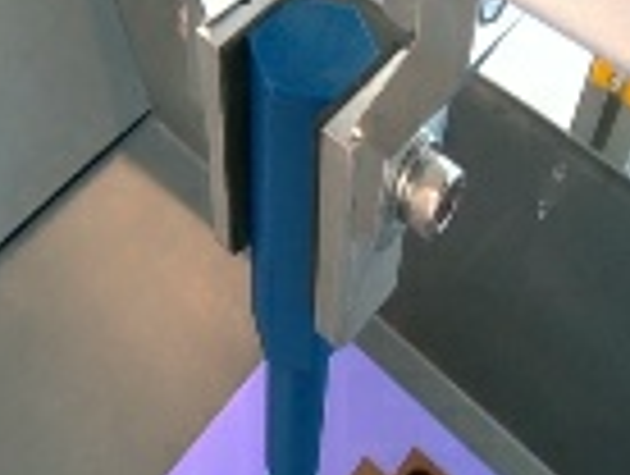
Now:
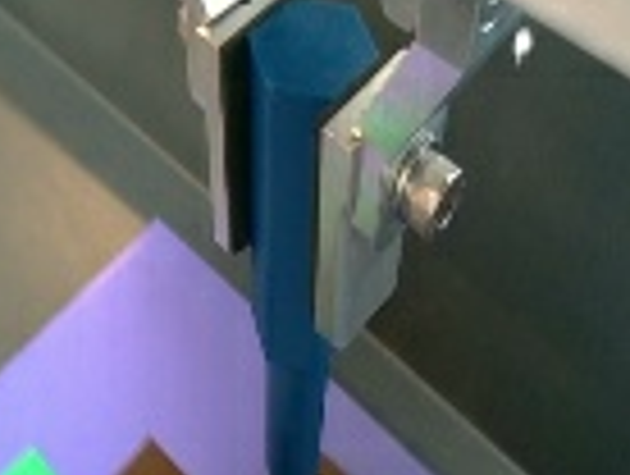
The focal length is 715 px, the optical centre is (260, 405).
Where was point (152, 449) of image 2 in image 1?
[366, 460]
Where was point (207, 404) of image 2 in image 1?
[352, 425]
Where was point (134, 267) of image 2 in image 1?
hidden
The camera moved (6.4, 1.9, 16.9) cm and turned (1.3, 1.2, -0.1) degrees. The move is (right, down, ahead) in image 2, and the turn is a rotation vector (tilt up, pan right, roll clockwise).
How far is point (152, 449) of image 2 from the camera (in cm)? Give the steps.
In image 1: (366, 460)
Lens distortion: small, but non-square pixels can throw off triangulation
Depth by eye ≈ 15.3 cm
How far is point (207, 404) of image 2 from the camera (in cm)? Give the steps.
In image 1: (352, 425)
Lens distortion: small
Corrected for the turn = (352, 425) rotated by (-1.3, -1.2, 0.1) degrees = (337, 441)
Shift in x = 337 - 207 = 130 px
Pixels from centre = 337 - 260 = 77 px
Depth = (focal length * move right - pixels from centre * move ahead) / shift = (715 * 6.4 - 77 * 16.9) / 130 = (4576 - 1301.3) / 130 = 3274.7 / 130 = 25.2 cm
